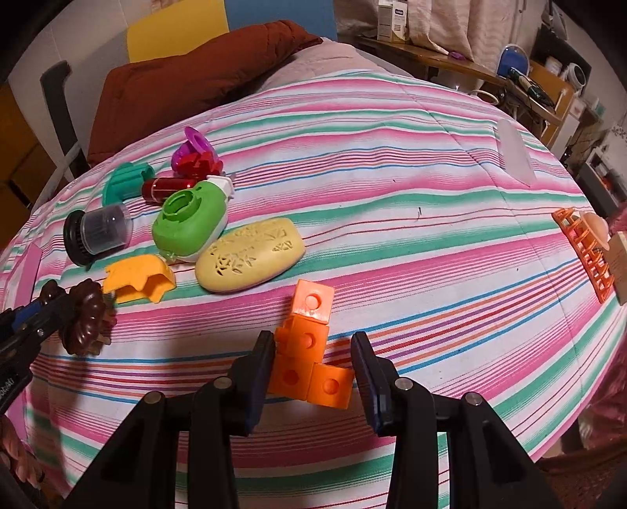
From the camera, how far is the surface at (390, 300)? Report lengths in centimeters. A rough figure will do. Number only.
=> 15
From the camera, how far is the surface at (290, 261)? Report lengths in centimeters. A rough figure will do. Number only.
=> 15
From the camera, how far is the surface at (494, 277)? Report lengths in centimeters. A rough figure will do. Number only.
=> 15
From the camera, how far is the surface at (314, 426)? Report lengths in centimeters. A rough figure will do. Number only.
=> 11
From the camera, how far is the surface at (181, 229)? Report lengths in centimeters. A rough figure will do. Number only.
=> 15
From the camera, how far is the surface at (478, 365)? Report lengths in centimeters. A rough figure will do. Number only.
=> 12
